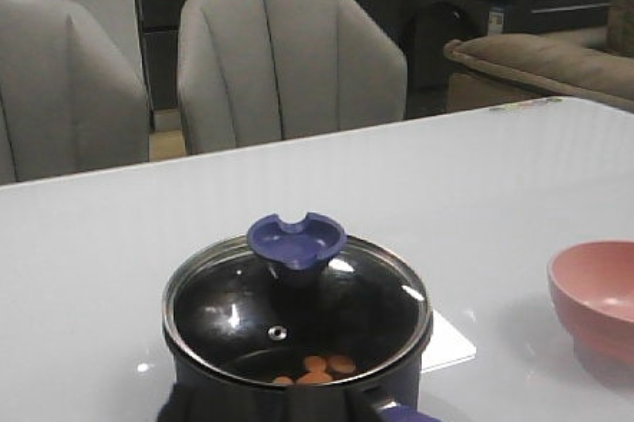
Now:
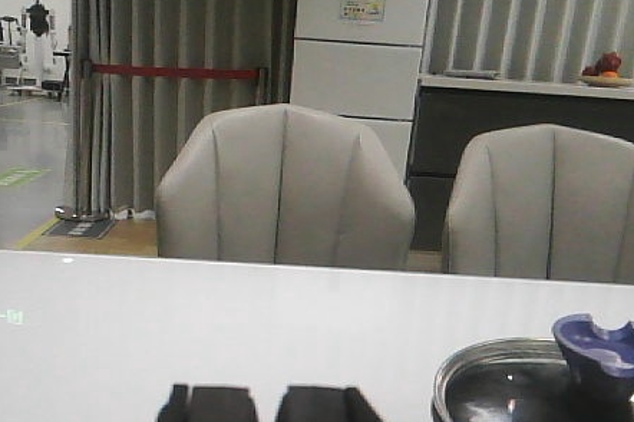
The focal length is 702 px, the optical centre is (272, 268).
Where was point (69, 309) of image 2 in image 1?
out of view
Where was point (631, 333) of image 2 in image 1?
[309, 224]
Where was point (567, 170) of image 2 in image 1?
[279, 20]
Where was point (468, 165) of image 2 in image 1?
[188, 32]
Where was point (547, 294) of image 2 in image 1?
[276, 157]
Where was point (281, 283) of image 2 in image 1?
[19, 205]
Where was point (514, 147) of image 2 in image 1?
[227, 4]
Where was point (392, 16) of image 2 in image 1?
out of view
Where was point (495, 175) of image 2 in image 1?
[215, 37]
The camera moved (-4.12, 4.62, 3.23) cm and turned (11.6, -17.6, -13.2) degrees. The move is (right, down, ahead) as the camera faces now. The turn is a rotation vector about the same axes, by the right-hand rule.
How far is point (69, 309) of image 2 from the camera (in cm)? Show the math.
Same point in image 1: out of view, so can't triangulate
Depth ≈ 72.3 cm
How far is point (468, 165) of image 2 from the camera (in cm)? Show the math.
Same point in image 1: (188, 32)
Lens distortion: small
With the camera's turn undone = (188, 32) rotated by (-11.6, 17.6, 13.2) degrees = (442, 191)
Shift in x = 442 - 468 = -26 px
Pixels from centre = 442 - 272 = 170 px
Depth = (focal length · move right - pixels from centre · move ahead) / shift = (702 · (-4.12) - 170 · 3.23) / (-26) = (-2892.24 - 549.1) / (-26) = -3441.34 / (-26) = 132.4 cm
